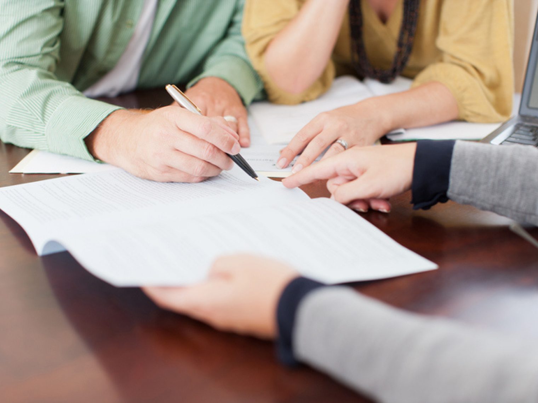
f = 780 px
What's the depth to the dark cuff at (289,316)?
(1) 1169 millimetres
(2) 2023 millimetres
(3) 675 millimetres
=> (3) 675 millimetres
